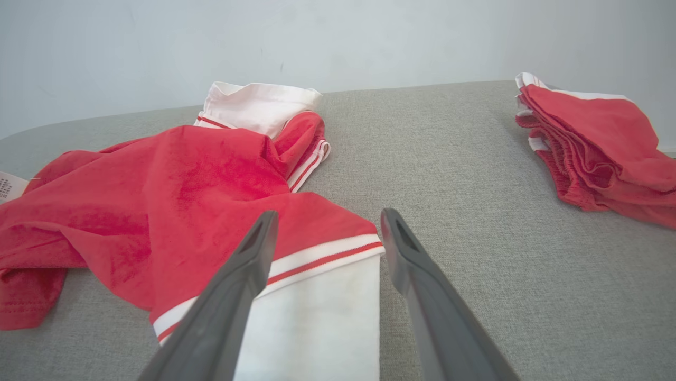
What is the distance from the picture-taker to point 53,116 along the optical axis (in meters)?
0.597

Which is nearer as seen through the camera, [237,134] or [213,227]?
[213,227]

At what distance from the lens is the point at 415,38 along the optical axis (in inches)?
19.32

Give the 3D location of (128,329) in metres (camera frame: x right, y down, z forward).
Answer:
(-0.149, 0.085, 0.175)

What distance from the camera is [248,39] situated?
497mm

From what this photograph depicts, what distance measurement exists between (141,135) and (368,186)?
0.317 m

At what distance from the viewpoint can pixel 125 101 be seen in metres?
0.579

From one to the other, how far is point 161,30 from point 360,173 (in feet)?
1.756

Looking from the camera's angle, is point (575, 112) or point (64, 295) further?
point (575, 112)

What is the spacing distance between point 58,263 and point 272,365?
18.7 cm

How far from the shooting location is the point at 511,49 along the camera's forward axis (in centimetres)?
49.5

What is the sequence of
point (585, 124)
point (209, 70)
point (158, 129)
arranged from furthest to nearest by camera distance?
1. point (209, 70)
2. point (158, 129)
3. point (585, 124)

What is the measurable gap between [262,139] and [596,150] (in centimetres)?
26.1

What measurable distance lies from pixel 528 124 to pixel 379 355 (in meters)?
0.266

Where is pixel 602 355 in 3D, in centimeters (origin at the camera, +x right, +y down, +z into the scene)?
(15.8, 8.7, 14.4)

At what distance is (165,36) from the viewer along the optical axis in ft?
1.614

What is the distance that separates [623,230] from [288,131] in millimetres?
304

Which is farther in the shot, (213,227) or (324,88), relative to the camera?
(324,88)

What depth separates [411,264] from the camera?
8.1 centimetres

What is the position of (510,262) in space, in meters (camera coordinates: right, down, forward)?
(0.123, 0.038, 0.183)

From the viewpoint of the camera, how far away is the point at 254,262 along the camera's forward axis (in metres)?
0.083

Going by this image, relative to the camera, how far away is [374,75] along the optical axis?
540 millimetres

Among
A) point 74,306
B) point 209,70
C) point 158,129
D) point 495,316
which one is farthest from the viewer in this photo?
point 209,70
